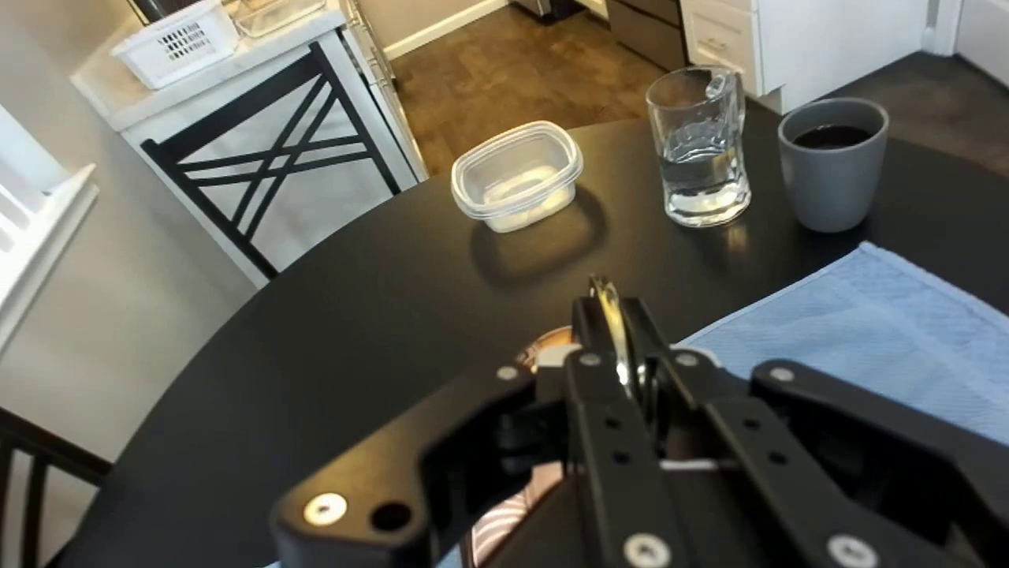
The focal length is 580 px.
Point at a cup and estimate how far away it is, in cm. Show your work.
Location: (832, 132)
Edge pixels: (833, 99), (833, 232)
Span in the image = 232 − 99 = 133 px
Real span ≈ 13.1 cm
Depth = focal length × real span / span in the image = 580 × 13.1 / 133 = 57.1 cm
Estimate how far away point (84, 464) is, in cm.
80.1
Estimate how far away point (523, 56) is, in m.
3.35
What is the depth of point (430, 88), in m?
3.48
